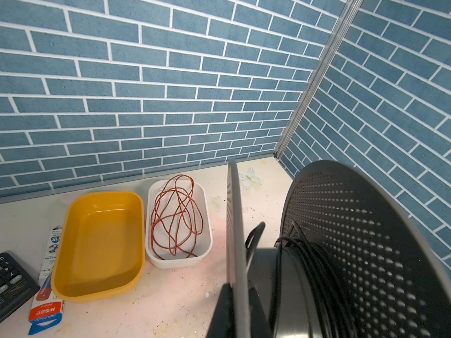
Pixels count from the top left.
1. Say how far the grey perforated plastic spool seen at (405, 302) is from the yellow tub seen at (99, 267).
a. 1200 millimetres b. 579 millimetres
b
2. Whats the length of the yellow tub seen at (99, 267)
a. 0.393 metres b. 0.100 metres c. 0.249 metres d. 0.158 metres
c
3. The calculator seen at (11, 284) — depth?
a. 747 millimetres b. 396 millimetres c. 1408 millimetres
b
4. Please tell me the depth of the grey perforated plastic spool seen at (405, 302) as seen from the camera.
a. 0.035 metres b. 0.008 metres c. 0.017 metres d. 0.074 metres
d
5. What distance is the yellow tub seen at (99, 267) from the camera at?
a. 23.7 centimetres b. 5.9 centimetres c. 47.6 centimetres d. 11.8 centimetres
c
